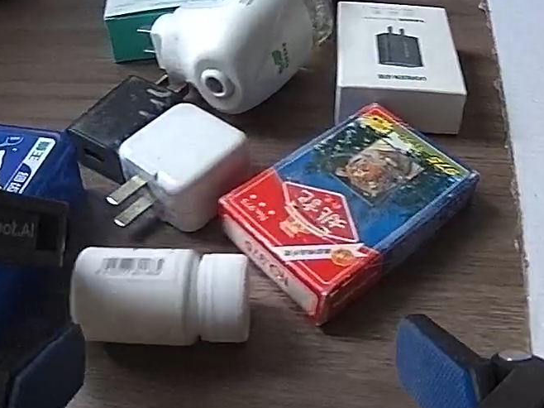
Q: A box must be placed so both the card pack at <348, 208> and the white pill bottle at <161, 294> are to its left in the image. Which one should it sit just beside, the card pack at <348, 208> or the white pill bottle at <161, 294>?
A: The card pack.
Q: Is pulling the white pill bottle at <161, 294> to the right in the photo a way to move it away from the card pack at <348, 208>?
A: No.
